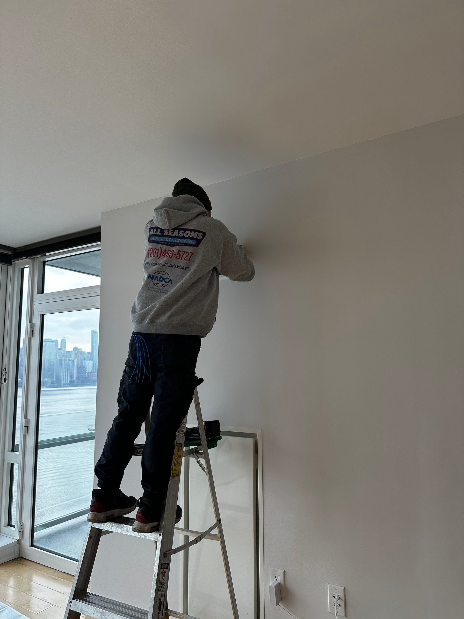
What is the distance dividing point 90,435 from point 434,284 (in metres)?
2.64

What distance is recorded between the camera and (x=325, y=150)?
2.24 m

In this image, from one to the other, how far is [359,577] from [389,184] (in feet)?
6.03

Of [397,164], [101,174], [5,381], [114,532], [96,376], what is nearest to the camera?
[114,532]

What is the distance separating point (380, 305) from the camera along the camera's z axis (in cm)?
202

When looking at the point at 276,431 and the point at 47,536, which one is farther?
the point at 47,536

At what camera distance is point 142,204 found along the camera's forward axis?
2.93 metres

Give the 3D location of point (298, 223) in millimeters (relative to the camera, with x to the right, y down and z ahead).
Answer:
(359, -467, 2301)

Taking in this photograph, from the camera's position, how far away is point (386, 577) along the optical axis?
186cm

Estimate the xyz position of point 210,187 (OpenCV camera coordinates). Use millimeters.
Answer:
(-134, -760, 2654)

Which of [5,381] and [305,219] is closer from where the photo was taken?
[305,219]

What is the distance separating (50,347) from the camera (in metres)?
3.62

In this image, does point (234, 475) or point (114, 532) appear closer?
point (114, 532)

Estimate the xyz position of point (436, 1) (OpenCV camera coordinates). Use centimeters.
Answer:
(65, -97, 134)

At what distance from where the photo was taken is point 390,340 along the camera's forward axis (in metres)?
1.98

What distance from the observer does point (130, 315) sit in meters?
2.68

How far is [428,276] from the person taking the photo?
1.93 metres

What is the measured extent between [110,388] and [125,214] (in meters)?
1.21

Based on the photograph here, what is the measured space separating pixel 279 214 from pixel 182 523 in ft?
6.05

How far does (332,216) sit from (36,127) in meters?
1.51

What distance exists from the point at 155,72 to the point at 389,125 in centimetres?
110

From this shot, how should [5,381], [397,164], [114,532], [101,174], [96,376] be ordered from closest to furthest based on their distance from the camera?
[114,532] → [397,164] → [101,174] → [96,376] → [5,381]

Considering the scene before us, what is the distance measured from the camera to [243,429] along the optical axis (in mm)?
2311
